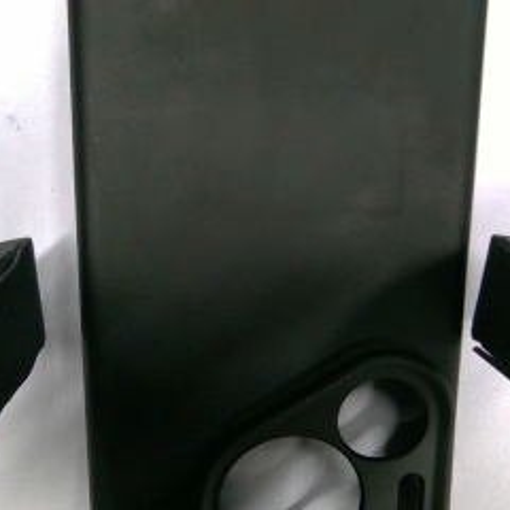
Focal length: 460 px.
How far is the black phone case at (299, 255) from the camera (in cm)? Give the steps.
True size ≈ 7.6 cm
Edge pixels: (81, 255), (466, 255)
Size in pixels = 466 - 81 = 385 px
Depth = focal length · true size / size in pixels = 460 · 7.6 / 385 = 9.1 cm
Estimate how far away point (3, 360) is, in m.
0.074
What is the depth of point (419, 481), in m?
0.098
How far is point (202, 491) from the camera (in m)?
0.093
